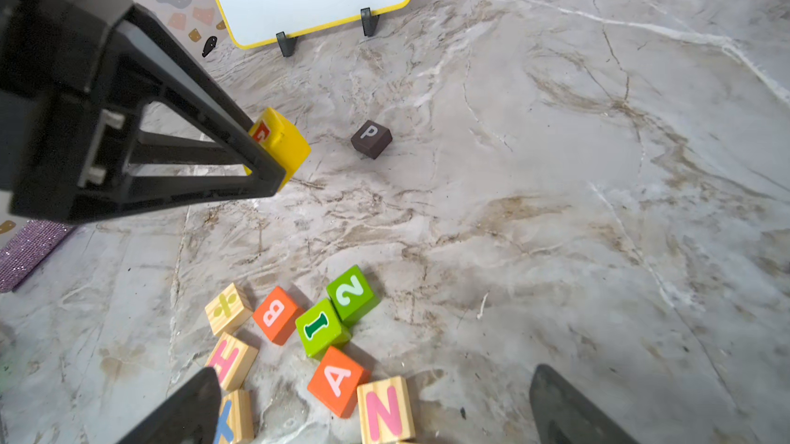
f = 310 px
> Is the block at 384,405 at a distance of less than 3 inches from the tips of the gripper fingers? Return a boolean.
False
